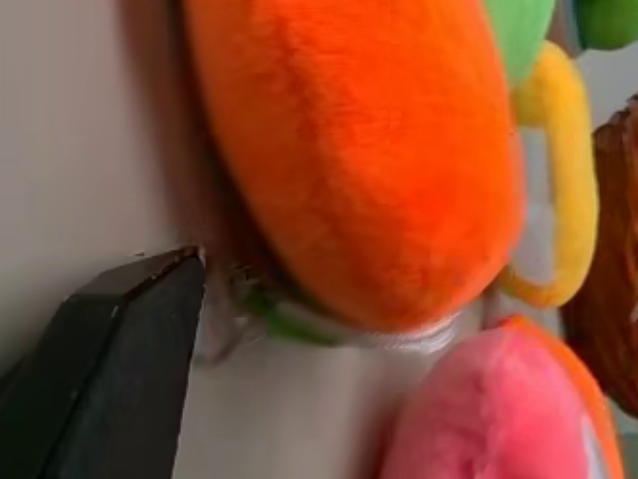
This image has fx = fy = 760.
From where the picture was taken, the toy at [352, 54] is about 99 millimetres away.
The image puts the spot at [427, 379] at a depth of 164 millimetres.
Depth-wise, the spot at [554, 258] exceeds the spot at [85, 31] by 185 millimetres.
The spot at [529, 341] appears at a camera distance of 168 millimetres.
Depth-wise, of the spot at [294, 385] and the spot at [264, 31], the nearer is the spot at [264, 31].
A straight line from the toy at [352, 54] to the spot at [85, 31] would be 33 millimetres long.
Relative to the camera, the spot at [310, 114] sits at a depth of 97 millimetres.
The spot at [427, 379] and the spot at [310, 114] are 85 millimetres apart.
